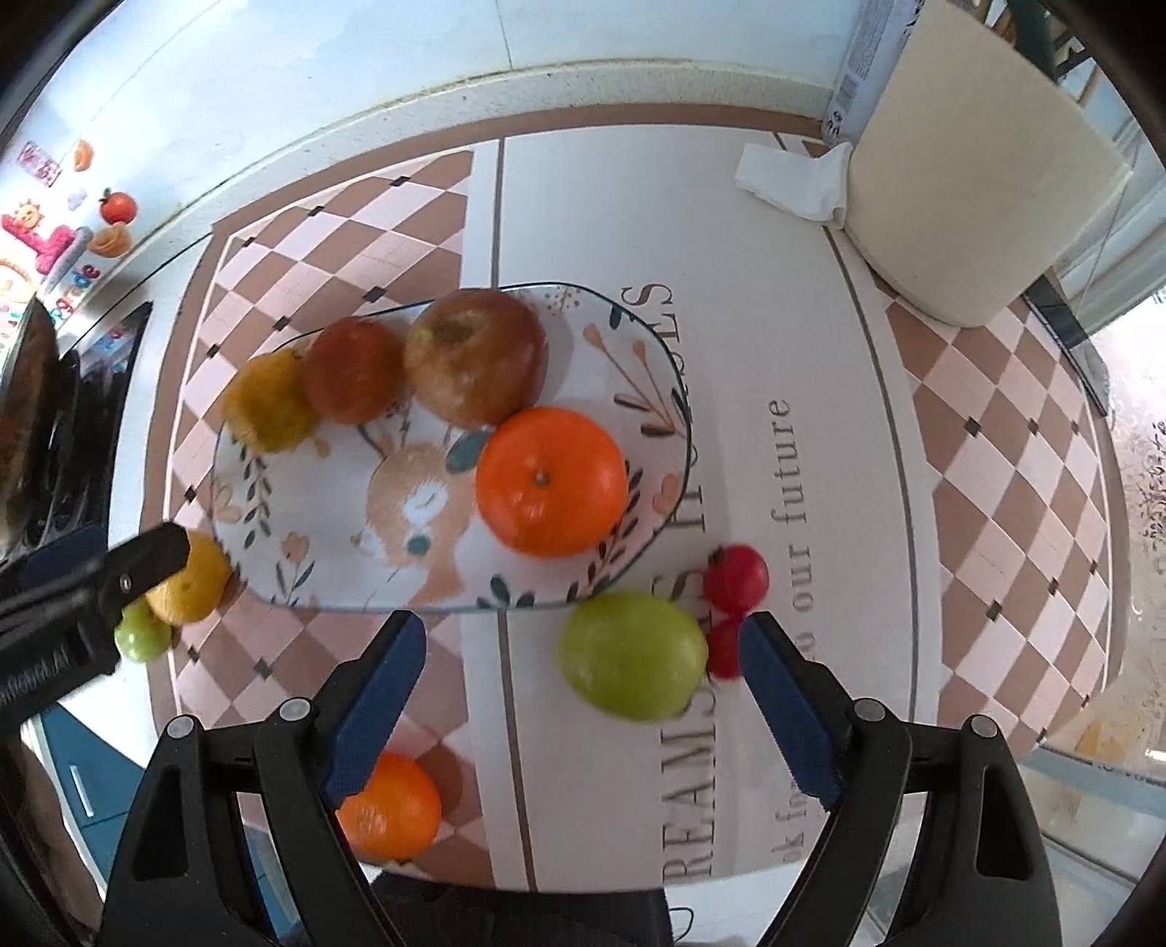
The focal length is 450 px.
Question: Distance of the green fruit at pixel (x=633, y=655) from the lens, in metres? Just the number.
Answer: 0.158

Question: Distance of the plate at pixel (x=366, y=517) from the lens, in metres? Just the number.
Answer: 0.219

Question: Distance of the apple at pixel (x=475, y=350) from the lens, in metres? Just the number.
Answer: 0.168

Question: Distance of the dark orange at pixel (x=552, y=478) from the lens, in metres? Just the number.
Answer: 0.164

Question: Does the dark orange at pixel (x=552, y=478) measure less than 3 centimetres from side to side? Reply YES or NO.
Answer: NO

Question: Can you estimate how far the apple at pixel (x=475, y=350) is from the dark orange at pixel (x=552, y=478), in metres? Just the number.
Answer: 0.060

